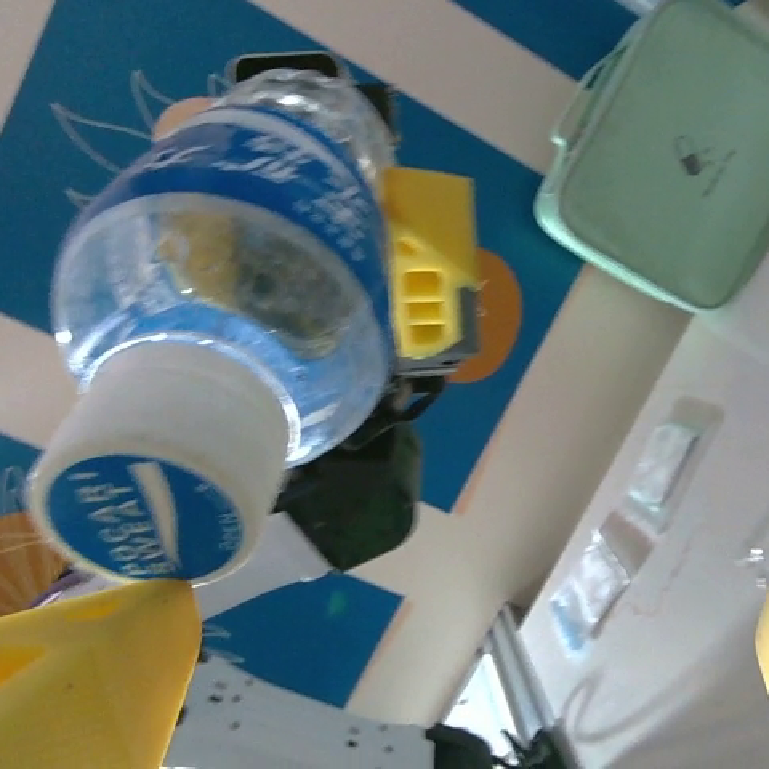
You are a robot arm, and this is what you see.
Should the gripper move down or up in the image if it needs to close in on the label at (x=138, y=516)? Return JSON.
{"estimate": "up"}
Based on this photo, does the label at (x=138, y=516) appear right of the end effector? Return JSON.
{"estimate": false}
